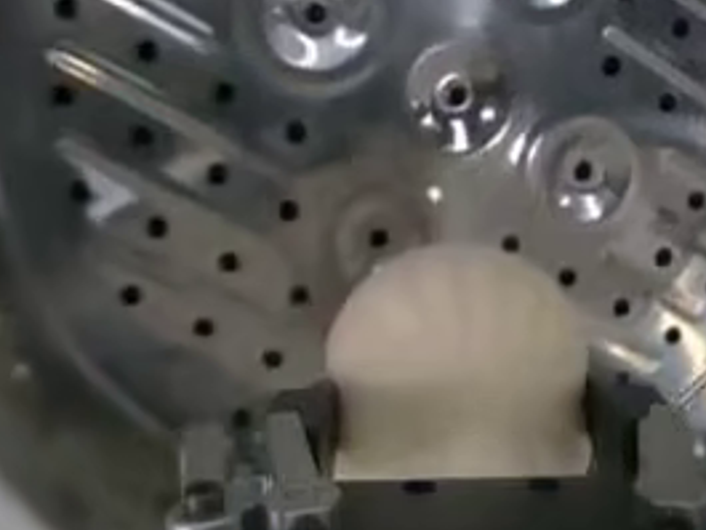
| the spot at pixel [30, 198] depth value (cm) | 26.3 |
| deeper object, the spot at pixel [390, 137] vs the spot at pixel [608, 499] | spot at pixel [390, 137] |
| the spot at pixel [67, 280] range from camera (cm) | 27.3 |
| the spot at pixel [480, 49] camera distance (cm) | 26.8 |
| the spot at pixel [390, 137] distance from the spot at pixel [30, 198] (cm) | 10.7 |
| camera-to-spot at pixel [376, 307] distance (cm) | 23.5 |
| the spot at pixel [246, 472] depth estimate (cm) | 17.3 |
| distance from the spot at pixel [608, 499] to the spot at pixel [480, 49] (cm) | 15.4 |
